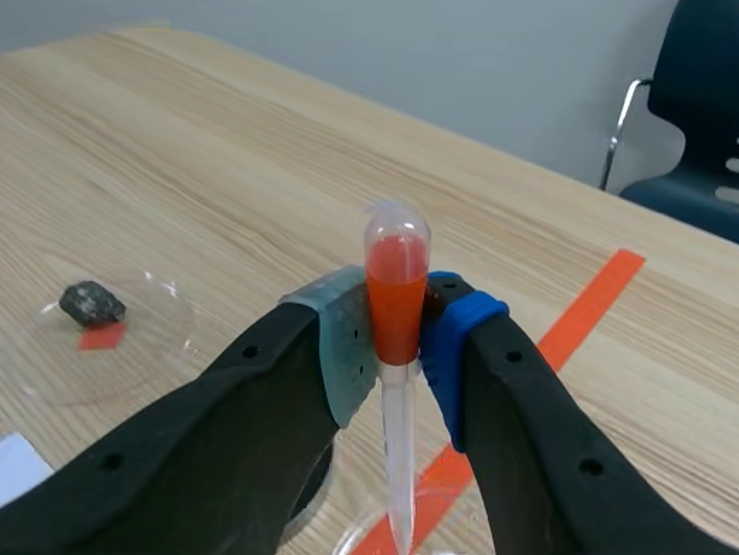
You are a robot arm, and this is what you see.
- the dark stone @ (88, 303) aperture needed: 2.8cm
